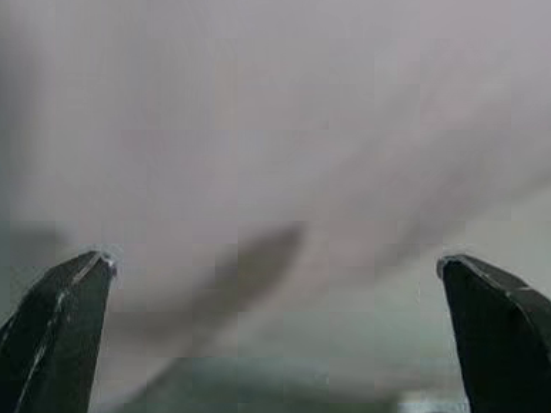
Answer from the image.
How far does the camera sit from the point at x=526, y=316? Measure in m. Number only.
0.087

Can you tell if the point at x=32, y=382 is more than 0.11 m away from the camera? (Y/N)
N

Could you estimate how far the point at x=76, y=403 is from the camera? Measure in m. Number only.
0.088

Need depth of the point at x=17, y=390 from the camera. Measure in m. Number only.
0.071

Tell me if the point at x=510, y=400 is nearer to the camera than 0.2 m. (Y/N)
Y

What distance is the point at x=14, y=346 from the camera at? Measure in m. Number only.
0.076

